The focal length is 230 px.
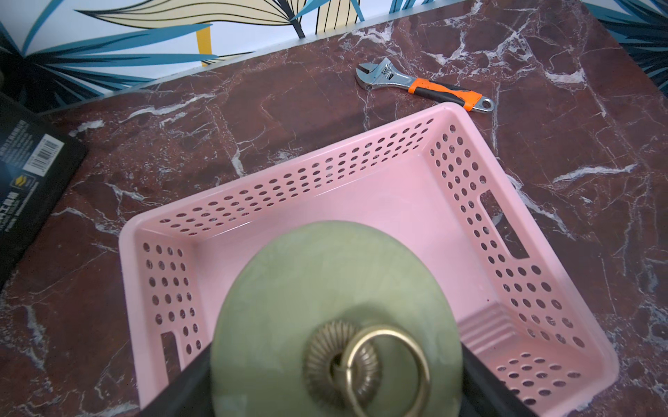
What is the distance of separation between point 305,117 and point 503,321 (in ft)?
1.112

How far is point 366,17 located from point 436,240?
37.9 centimetres

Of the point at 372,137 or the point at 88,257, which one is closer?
the point at 372,137

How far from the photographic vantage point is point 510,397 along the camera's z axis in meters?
0.061

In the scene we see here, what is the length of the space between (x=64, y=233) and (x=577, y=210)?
0.640 m

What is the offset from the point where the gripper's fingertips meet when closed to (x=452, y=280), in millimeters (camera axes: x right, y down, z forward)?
(139, 29, 177)

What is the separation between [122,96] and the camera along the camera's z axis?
33.2cm

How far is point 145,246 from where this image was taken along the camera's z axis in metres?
0.209

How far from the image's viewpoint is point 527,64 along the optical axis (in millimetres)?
373

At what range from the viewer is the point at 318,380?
0.063m

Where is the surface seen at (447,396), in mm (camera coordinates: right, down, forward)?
(34, 52, 69)

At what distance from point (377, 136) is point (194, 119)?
0.849 feet

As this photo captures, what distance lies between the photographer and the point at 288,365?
0.066 m

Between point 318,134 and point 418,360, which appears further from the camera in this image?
point 318,134

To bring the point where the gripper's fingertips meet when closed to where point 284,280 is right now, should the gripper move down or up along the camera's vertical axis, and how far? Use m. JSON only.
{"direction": "up", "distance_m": 0.029}

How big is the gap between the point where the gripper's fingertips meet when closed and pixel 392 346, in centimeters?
3.7

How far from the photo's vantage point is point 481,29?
390 millimetres

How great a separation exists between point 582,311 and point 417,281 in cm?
21.9

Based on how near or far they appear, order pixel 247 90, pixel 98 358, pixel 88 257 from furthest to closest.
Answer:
1. pixel 247 90
2. pixel 88 257
3. pixel 98 358

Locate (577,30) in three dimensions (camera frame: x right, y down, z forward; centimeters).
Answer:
(41.6, -28.3, 39.8)

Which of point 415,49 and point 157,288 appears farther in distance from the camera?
point 415,49

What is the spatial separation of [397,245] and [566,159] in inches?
15.72

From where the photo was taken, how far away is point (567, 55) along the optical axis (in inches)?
14.99

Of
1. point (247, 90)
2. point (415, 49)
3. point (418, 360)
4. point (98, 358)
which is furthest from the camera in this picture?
point (415, 49)

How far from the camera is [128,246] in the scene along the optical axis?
193mm

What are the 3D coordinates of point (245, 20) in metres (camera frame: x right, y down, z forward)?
(-0.130, -0.258, 0.345)

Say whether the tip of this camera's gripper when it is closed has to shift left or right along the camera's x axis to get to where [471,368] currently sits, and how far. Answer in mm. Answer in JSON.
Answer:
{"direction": "right", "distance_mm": 42}
